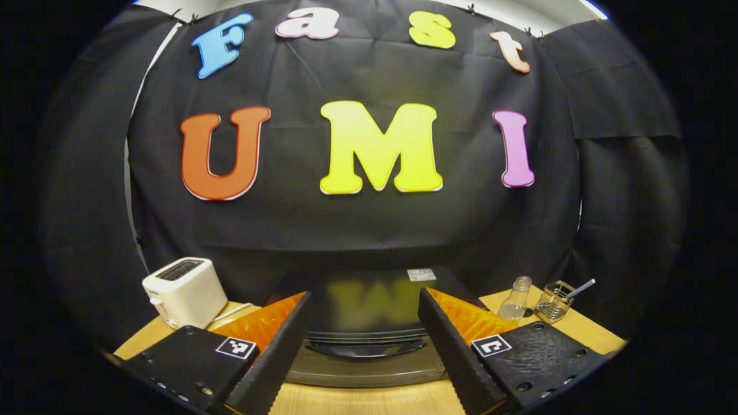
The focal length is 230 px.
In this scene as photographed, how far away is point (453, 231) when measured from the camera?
60.8 cm

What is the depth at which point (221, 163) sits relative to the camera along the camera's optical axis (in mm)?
525

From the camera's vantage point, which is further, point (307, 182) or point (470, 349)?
point (307, 182)

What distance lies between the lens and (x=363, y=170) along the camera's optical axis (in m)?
0.59

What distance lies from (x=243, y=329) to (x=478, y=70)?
891mm

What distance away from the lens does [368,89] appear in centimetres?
56.8

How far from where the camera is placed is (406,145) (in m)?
0.59

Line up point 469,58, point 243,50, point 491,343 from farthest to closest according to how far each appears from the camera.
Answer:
point 469,58 → point 243,50 → point 491,343

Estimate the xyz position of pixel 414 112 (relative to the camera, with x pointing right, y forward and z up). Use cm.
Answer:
(13.3, 58.5, 31.2)

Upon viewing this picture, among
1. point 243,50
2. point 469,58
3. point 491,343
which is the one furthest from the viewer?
point 469,58

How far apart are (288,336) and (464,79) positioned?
0.82 metres

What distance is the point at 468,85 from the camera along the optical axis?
1.890 ft

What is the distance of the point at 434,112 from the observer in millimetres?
589

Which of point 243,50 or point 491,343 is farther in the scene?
point 243,50

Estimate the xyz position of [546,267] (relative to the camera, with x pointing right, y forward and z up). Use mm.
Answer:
(721, 659, -285)

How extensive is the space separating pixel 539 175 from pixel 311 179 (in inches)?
30.21

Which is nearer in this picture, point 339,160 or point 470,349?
point 470,349

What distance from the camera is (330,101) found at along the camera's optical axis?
0.56 m

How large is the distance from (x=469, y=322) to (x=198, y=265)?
1.837ft

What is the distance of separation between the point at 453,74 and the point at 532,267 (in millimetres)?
843

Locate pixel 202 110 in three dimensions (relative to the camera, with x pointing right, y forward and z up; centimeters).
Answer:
(-53.5, 49.4, 34.5)

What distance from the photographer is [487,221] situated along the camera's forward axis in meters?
0.62

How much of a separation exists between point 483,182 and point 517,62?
626 millimetres
